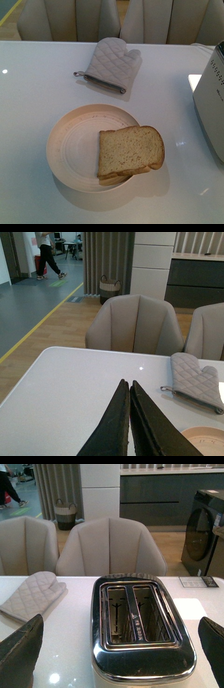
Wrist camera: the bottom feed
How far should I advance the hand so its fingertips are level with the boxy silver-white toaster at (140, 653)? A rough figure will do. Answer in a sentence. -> The approach depth from the fingertips to the boxy silver-white toaster at (140, 653) is about 4in.
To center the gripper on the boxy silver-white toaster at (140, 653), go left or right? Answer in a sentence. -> To bring the tool in line with the boxy silver-white toaster at (140, 653), nudge it right.
